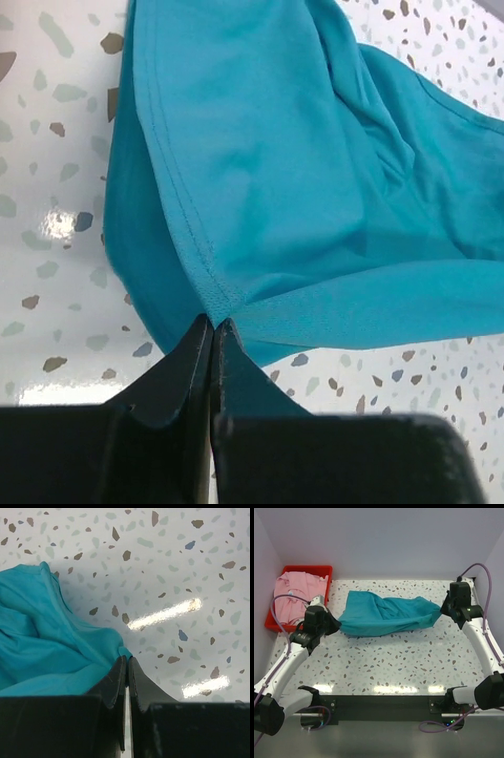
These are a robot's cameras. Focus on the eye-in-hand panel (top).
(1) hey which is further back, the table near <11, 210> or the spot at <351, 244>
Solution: The spot at <351, 244>.
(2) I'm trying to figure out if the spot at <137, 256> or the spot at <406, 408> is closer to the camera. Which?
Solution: The spot at <137, 256>.
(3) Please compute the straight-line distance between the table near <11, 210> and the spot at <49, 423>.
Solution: 27.1 centimeters.
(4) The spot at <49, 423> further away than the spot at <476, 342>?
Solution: No.
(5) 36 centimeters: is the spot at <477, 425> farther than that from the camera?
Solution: Yes.
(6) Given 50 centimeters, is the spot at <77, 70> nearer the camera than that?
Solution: Yes.
